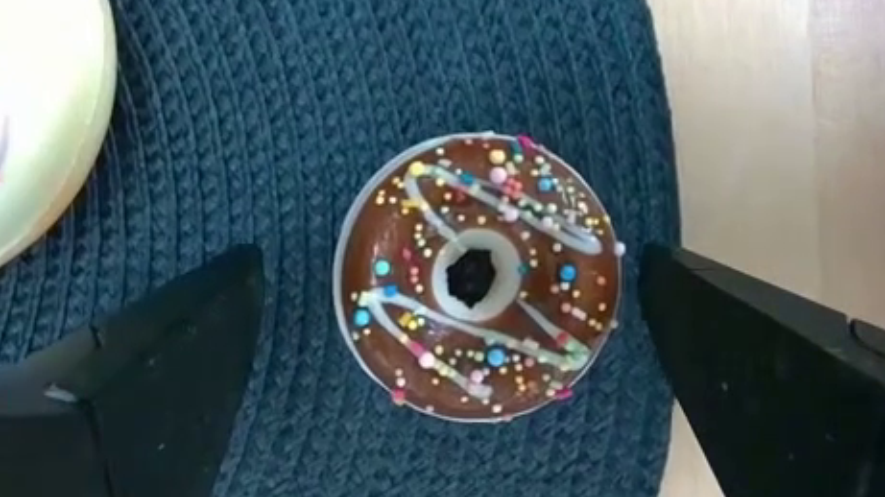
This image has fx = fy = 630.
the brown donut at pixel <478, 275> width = 4.6 cm
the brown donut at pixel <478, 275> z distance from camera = 10.4 cm
